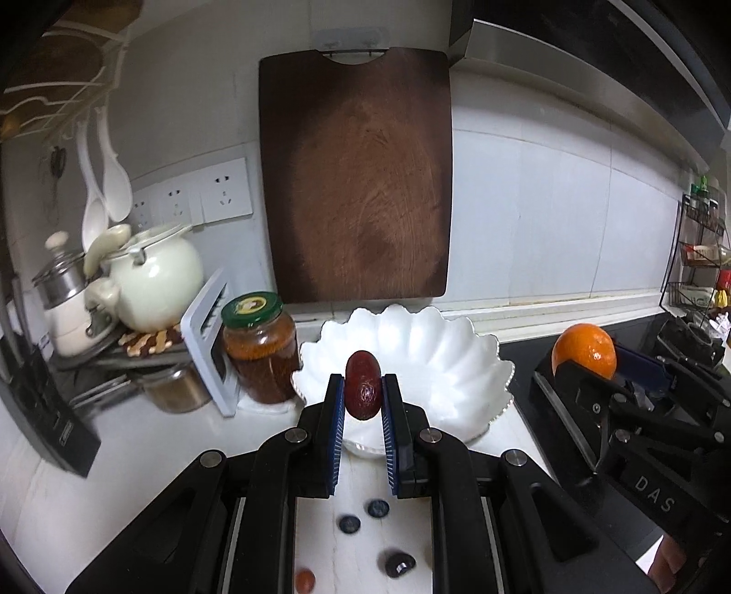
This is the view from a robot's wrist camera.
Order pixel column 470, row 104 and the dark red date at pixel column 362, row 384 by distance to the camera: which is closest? The dark red date at pixel column 362, row 384
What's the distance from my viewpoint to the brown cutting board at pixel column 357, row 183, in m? 0.356m
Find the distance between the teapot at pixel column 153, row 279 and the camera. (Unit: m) 0.281m
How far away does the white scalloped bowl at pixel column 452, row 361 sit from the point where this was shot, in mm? 418mm
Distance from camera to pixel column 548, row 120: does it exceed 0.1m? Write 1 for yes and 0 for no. 1
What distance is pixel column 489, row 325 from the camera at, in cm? 50.3cm
